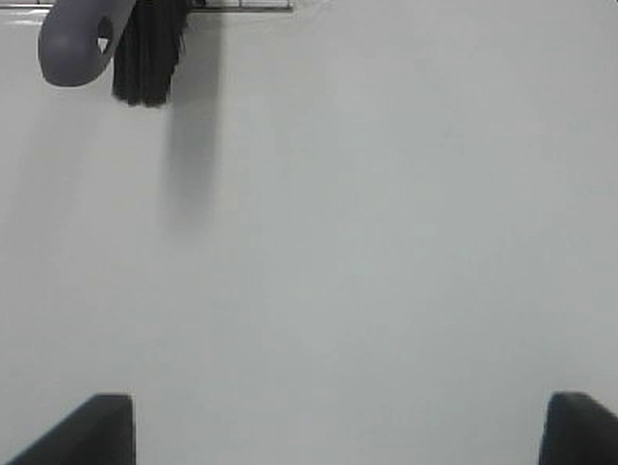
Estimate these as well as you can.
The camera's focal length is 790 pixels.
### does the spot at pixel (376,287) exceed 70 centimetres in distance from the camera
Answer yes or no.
No.

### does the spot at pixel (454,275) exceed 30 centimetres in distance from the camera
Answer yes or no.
Yes.

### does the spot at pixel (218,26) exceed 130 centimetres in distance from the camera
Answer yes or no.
No.

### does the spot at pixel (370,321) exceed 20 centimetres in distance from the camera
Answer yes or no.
Yes.

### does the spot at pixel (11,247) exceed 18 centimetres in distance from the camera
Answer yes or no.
Yes.

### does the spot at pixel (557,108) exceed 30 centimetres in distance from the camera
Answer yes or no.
Yes.

